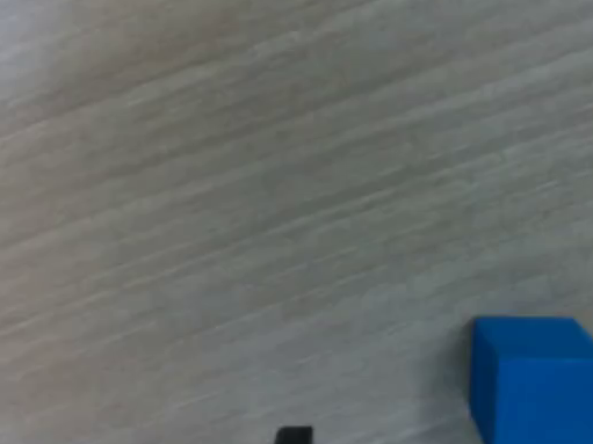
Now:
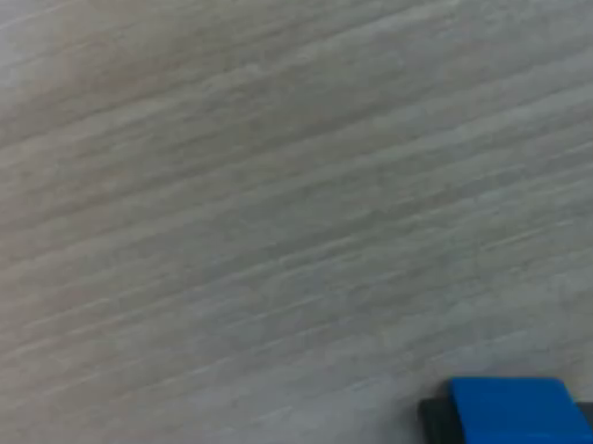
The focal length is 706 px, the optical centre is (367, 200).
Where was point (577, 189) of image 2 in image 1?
out of view
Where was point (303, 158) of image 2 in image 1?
[340, 118]
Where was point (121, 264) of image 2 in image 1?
[173, 221]
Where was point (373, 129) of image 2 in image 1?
[405, 89]
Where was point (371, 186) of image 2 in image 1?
[404, 143]
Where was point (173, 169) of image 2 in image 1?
[220, 131]
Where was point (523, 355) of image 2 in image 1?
[545, 297]
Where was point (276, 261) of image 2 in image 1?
[316, 215]
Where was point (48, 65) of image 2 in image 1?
[103, 35]
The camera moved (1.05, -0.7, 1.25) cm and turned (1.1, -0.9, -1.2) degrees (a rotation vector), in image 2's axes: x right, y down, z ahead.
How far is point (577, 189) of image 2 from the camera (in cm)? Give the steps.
Match in image 1: out of view, so can't triangulate
Depth by eye ≈ 15.6 cm
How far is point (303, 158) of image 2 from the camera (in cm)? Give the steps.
Match in image 1: (340, 118)
Lens distortion: small
Corrected for the turn = (340, 118) rotated by (-1.1, 0.9, 1.2) degrees = (353, 131)
Disparity in x = 353 - 303 = 50 px
Pixels from centre = 353 - 367 = -14 px
Depth = (focal length · move right - pixels from centre · move ahead) / disparity = (706 · 1.05 - (-14) · 1.25) / 50 = (741.3 - (-17.5)) / 50 = 758.8 / 50 = 15.2 cm
